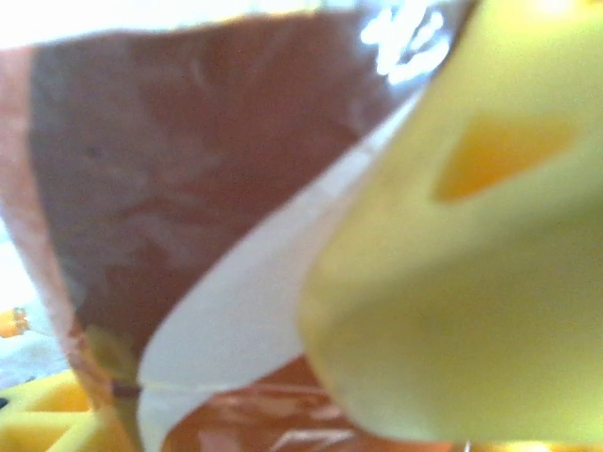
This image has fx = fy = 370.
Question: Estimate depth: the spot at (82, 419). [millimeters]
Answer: 58

